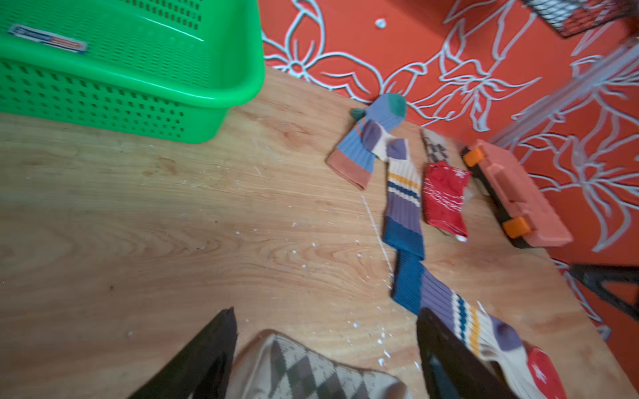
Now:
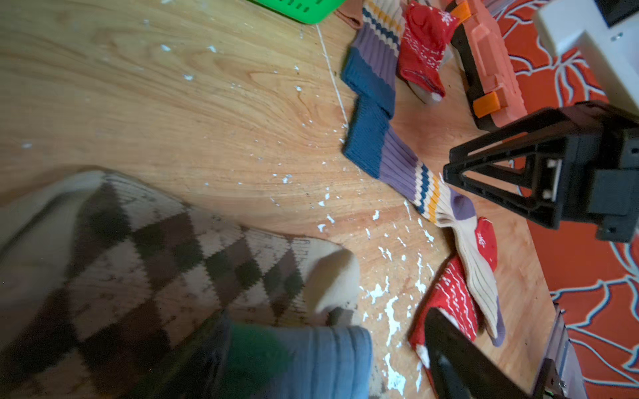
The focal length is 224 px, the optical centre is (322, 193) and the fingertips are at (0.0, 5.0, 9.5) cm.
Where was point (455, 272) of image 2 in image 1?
out of view
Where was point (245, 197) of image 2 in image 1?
[333, 340]
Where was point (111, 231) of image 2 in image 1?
[280, 370]
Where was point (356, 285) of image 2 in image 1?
out of view
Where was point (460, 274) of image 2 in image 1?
out of view
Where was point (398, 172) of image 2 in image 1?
[436, 308]
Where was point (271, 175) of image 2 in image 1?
[346, 322]
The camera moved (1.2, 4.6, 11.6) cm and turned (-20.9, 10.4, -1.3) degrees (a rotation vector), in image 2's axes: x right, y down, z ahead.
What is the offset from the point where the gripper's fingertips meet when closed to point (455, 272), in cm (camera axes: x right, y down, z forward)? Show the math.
Match in image 1: out of view, so can't triangulate
Estimated depth ≈ 24.8 cm
Right of the camera ≈ 14.6 cm
Down from the camera ≈ 8.2 cm
Offset = (right, down, depth) − fingertips = (14.6, 8.2, 24.8) − (0.0, 5.0, 9.5) = (14.6, 3.2, 15.3) cm
Between the fingers? no
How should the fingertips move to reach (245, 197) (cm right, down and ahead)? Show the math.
Match in image 1: (333, 340)
Lens distortion: small
Corrected for the turn = (333, 340) rotated by (20.9, -10.4, 1.3) degrees = (291, 242)
Parallax in x = 291 − 245 = 46 px
Pixels from centre = 291 − 322 = -31 px
Depth = (focal length × move right − pixels from centre × move ahead) ÷ parallax = (224 × 1.2 − (-31) × 11.6) ÷ 46 = (268.8 − (-359.6)) ÷ 46 = 628.4 ÷ 46 = 13.7 cm
Right of the camera = (x − centre x) × depth ÷ focal length = (245 − 322) × 13.7 ÷ 224 = -4.7 cm
Down from the camera = (y − centre y) × depth ÷ focal length = (197 − 193) × 13.7 ÷ 224 = 0.2 cm
Offset = (right, down, depth) − fingertips = (-4.7, 0.2, 13.7) − (0.0, 5.0, 9.5) = (-4.7, -4.8, 4.2) cm
Between the fingers? no
